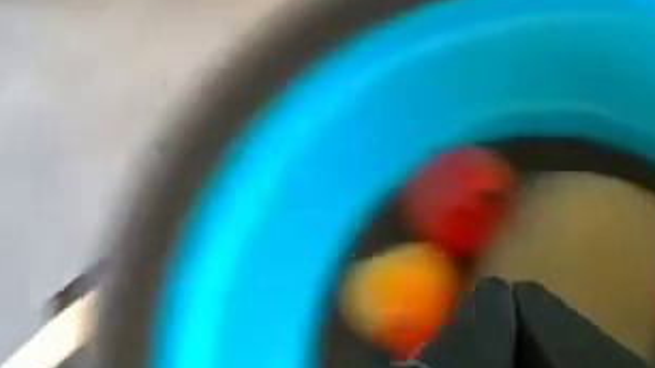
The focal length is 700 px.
- Which object has the greater depth, the spot at pixel column 86, row 358 or the spot at pixel column 504, row 174?
- The spot at pixel column 504, row 174.
- Distance of the spot at pixel column 491, row 95 from the lens?
- 19.1 cm.
- Where along the depth axis is the spot at pixel column 54, row 146, counting from the camera?
- 136.8 cm.
